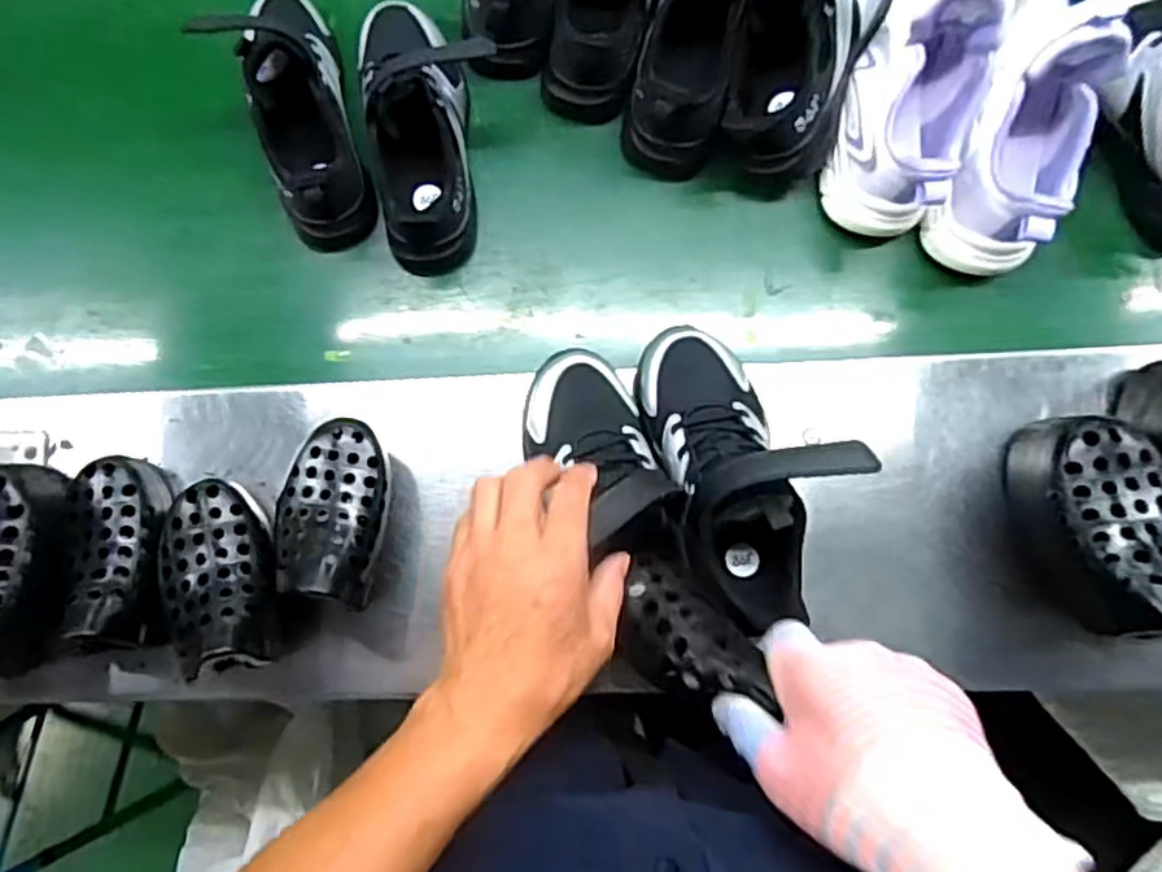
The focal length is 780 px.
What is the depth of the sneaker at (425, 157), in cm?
59.9
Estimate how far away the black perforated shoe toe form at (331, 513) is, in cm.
51.4
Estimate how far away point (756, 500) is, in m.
0.451
